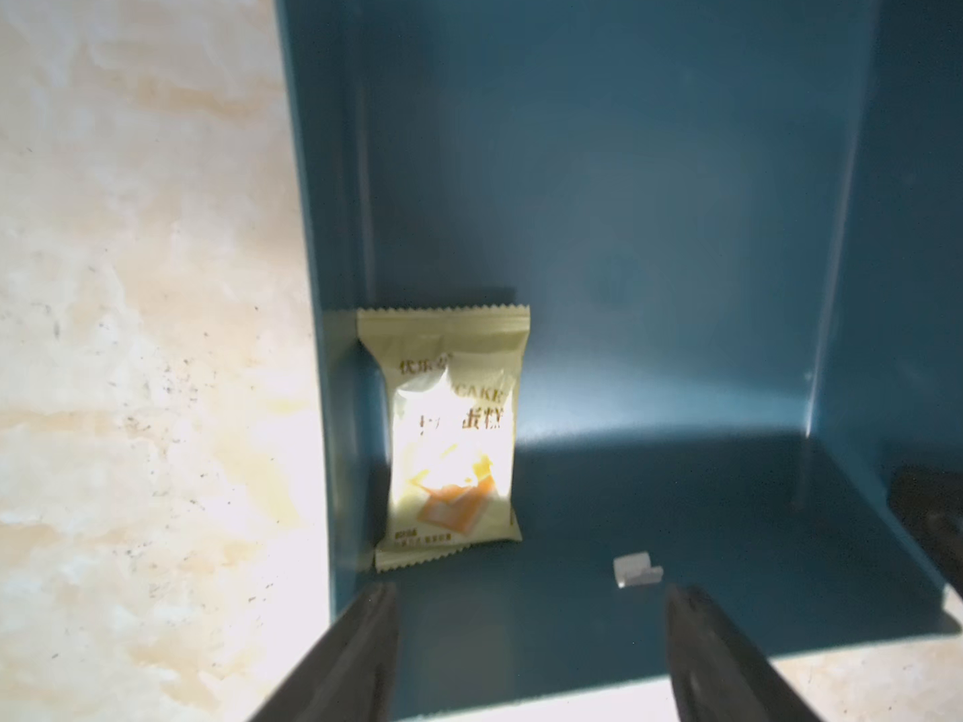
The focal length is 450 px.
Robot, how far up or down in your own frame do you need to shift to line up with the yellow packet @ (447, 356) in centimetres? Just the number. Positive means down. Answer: -0.2
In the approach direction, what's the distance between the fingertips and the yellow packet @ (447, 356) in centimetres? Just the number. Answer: 8.6
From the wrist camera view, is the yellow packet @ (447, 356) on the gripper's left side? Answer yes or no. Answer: yes
